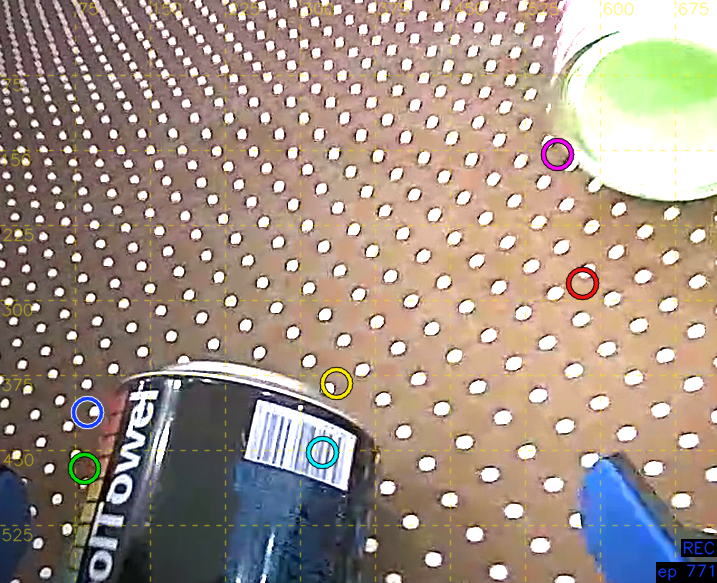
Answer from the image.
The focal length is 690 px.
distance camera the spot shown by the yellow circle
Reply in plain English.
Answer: The distance between the lens and the spot shown by the yellow circle is 7.9 in.
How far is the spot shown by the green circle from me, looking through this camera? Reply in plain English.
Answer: Measured from the camera, the spot shown by the green circle is 8.1 in away.
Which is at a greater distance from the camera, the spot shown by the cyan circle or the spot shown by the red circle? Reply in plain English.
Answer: In terms of distance to the camera, between the spot shown by the cyan circle and the spot shown by the red circle the larger belongs to the spot shown by the red circle.
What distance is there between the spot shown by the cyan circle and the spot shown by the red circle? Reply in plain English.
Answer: The spot shown by the cyan circle and the spot shown by the red circle sit about 4.0 in from each other.
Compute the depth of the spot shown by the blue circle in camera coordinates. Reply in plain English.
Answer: The spot shown by the blue circle lies at roughly 8.5 in from the camera.
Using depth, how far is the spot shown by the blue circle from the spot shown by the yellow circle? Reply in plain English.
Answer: The distance from the spot shown by the blue circle to the spot shown by the yellow circle is 3.4 in.
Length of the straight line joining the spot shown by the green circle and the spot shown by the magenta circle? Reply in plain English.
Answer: A string stretched from the spot shown by the green circle to the spot shown by the magenta circle would measure 7.4 in.
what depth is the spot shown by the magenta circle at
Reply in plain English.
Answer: The camera sees the spot shown by the magenta circle at a depth of 8.7 in.
